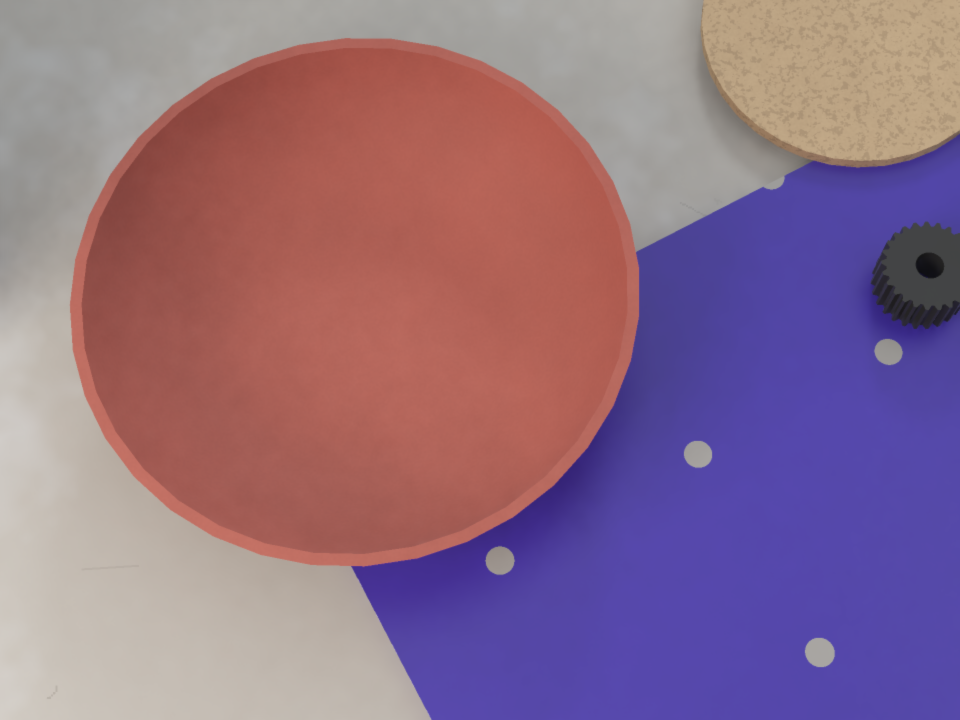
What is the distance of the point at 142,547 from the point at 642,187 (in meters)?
0.170

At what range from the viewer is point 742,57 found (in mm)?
470

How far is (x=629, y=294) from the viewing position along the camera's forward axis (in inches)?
16.27

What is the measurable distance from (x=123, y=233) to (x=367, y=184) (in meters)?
0.069

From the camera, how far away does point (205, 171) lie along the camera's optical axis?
17.57 inches

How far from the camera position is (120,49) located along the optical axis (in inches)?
19.05

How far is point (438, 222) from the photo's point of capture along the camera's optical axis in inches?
17.90

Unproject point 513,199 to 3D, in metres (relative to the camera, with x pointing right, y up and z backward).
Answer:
(0.009, 0.044, -0.448)

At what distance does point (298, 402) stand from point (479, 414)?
0.159 feet

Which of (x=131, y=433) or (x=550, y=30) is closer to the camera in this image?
(x=131, y=433)

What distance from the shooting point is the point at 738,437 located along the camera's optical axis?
1.429 feet

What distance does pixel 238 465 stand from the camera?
0.425 meters

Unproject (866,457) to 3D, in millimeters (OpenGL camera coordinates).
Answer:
(102, -26, -433)

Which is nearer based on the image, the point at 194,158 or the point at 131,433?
the point at 131,433

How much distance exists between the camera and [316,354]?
1.451 ft

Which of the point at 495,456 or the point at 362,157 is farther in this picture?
the point at 362,157

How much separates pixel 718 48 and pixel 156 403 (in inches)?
7.42
